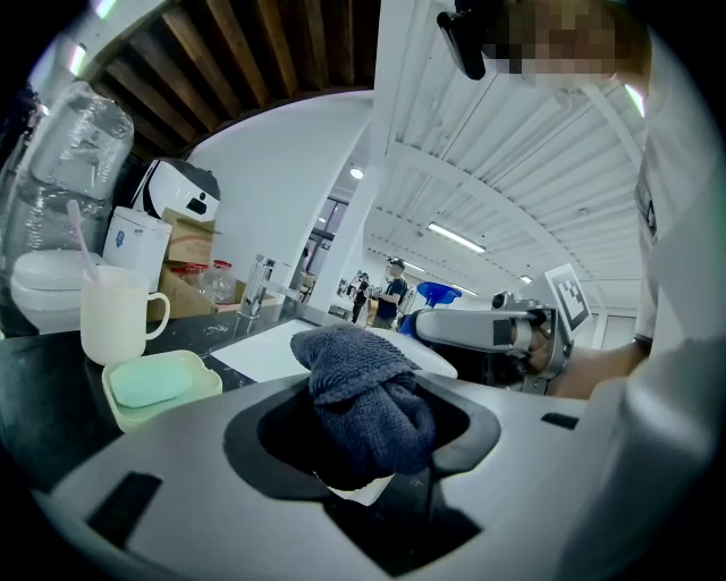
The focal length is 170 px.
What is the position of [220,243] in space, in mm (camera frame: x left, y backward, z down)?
(1074, -1056, -348)

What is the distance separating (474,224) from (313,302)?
118.05 inches

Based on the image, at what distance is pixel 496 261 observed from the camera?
3.473m

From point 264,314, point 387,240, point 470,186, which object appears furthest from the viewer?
point 387,240

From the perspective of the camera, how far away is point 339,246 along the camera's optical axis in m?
1.977

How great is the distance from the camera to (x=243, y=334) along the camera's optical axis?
1.063 ft

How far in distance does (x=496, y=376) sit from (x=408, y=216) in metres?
3.784

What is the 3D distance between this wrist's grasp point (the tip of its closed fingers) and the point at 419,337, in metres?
0.043

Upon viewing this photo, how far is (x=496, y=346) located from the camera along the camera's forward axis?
0.343 feet

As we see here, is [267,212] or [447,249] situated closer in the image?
[267,212]

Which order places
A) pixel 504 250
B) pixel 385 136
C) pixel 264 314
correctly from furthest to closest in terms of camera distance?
1. pixel 504 250
2. pixel 385 136
3. pixel 264 314

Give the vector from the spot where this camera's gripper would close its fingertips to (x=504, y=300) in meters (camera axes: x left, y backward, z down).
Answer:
(-0.150, -0.050, -0.041)

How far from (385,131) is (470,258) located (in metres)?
3.570

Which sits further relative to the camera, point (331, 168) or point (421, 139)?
point (421, 139)

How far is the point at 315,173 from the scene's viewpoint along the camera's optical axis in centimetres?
112.1

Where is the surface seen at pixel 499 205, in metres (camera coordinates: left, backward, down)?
(-1.791, -1.759, -1.093)

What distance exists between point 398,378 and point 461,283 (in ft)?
16.013

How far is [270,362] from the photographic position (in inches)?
11.43

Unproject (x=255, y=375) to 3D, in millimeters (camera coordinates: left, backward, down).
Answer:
(167, -227, 135)

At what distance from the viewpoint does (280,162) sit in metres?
1.096

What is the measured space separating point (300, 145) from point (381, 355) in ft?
5.463

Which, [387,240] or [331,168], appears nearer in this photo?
[331,168]

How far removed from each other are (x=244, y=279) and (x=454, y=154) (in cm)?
248.1

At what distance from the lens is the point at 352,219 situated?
1.991 m

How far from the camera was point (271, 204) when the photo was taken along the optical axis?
109.4cm

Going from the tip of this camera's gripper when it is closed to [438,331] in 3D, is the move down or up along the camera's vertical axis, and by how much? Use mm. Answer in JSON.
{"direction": "up", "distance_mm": 22}

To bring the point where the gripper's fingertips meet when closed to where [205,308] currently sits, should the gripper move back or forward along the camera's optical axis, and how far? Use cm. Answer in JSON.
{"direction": "forward", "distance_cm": 44.2}
